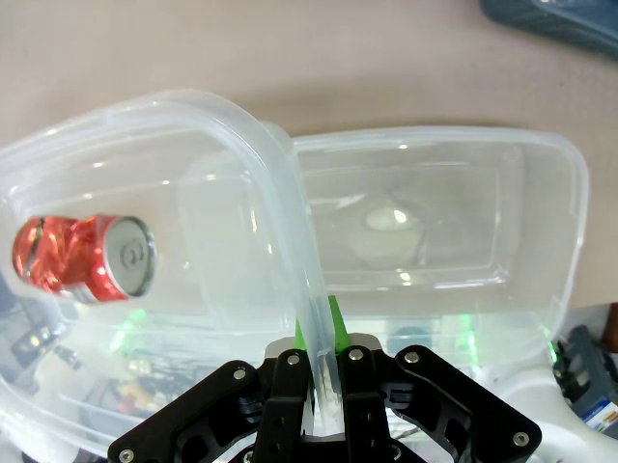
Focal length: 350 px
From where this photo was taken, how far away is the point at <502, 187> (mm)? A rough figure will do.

The depth is 309 mm.

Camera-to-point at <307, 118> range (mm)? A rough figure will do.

It's about 319 mm away.

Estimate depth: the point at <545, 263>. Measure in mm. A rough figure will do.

332 mm.

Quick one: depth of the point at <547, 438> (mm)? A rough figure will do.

Approximately 298 mm.

